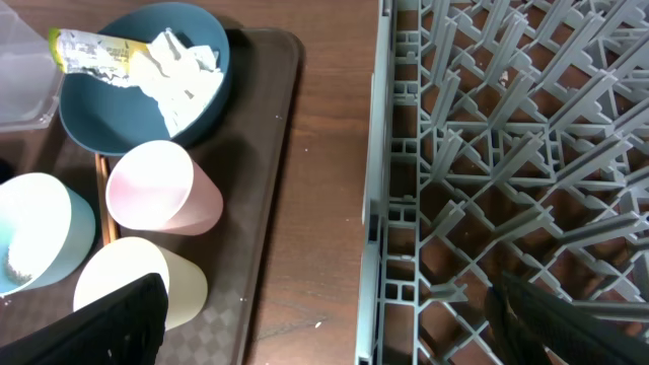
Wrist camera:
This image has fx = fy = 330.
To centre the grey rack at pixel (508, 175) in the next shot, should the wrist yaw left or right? right
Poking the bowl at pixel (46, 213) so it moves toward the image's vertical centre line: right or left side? left
